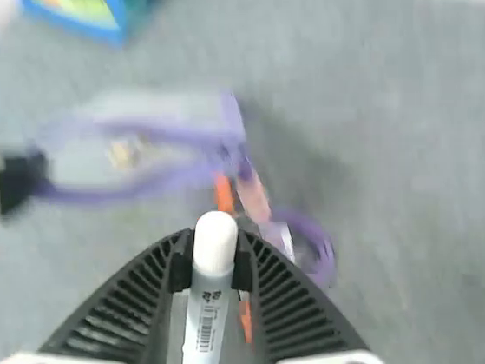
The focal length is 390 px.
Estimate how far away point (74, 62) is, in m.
0.494
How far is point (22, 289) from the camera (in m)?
0.361
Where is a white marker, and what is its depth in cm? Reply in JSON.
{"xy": [213, 250], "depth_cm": 12.0}
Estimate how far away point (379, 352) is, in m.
0.264
